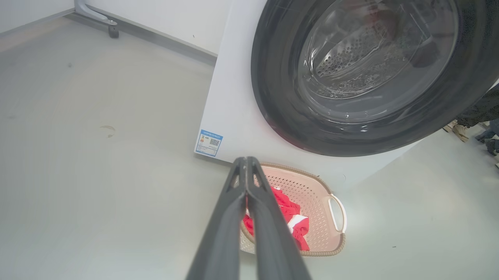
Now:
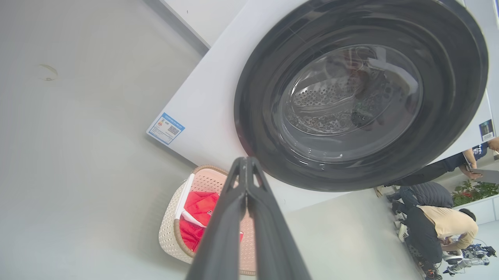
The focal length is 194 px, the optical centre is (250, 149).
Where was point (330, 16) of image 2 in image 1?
out of view
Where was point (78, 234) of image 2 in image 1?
[168, 251]
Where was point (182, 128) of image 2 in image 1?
[221, 137]
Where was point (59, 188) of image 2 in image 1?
[142, 217]
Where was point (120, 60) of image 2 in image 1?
[155, 99]
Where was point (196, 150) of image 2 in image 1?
[240, 153]
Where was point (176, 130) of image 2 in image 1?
[216, 141]
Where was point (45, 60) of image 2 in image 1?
[102, 122]
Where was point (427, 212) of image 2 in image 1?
out of view
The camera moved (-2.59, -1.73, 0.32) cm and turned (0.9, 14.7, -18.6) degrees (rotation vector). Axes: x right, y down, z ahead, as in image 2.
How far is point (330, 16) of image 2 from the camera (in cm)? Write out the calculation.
In image 1: out of view, so can't triangulate
Estimated depth ~ 30.1 cm
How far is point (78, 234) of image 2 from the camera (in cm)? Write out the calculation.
In image 1: (168, 251)
Lens distortion: too large to triangulate
Estimated depth ~ 40.1 cm
